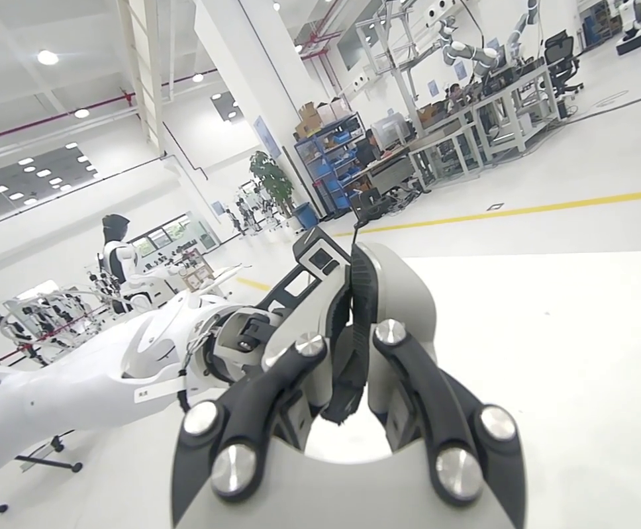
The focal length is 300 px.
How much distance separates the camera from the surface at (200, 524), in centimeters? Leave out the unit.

5.8

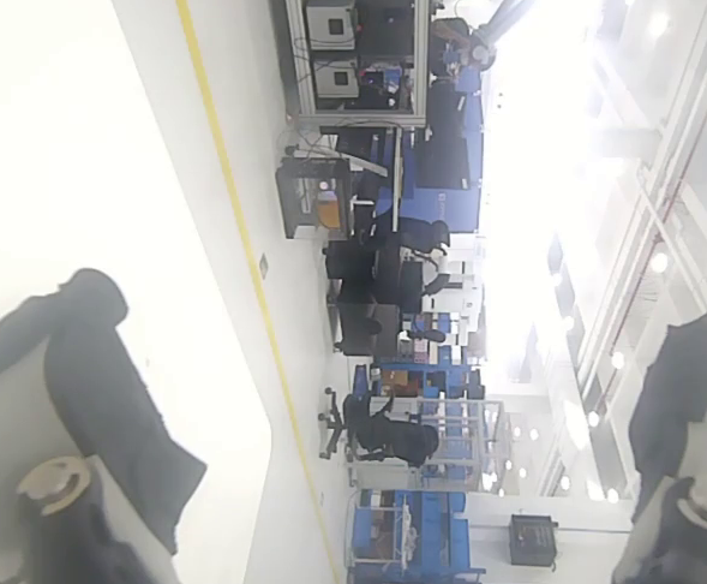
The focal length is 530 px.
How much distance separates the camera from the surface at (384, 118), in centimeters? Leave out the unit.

345.5

